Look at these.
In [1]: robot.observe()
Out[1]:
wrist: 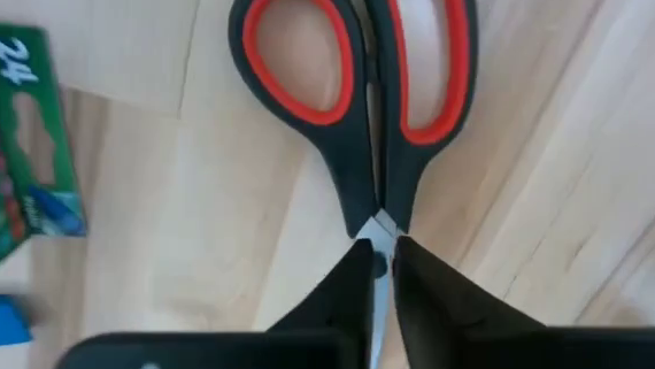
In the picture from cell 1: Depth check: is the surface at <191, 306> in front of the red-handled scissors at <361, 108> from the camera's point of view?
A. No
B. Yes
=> A.
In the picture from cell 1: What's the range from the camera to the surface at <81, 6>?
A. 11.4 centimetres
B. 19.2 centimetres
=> A.
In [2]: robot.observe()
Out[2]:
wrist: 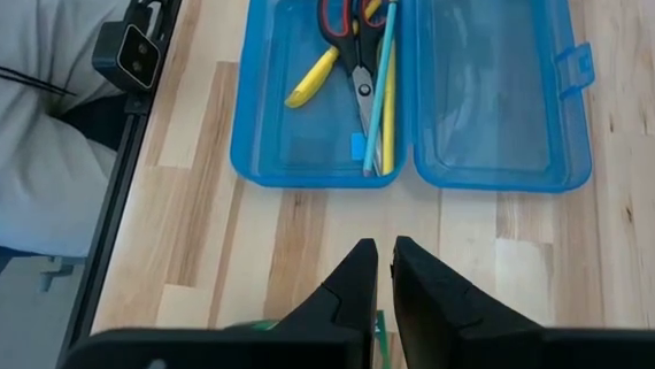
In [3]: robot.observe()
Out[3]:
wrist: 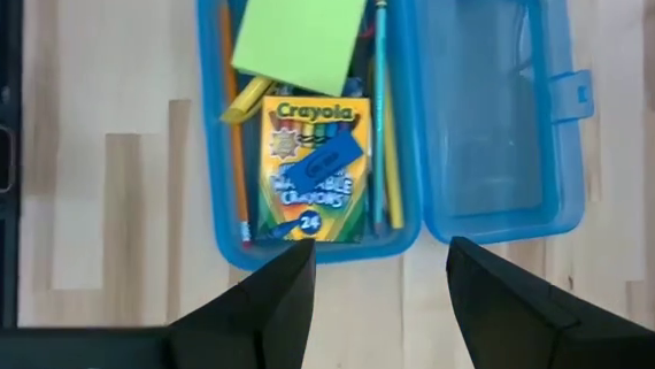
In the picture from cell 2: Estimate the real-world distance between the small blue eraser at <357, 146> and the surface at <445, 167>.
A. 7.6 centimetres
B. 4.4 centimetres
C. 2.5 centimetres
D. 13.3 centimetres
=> A.
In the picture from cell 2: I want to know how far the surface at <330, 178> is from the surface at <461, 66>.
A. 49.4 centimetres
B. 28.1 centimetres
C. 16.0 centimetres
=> C.
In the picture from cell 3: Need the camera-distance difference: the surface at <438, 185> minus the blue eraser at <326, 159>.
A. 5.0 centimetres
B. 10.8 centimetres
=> A.
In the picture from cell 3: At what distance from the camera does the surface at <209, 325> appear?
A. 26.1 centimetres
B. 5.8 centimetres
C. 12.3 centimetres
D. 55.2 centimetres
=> B.
